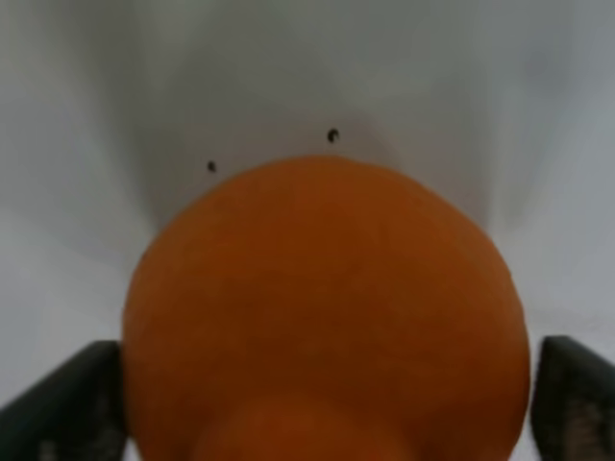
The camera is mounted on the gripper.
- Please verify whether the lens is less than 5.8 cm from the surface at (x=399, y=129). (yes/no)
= No.
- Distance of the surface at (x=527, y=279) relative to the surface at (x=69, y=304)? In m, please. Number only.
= 0.111
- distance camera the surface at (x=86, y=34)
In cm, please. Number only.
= 12.3
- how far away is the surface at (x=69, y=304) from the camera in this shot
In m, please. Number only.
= 0.145
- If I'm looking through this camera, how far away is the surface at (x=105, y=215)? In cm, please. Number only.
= 13.7
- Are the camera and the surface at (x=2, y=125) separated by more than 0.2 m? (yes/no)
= No.
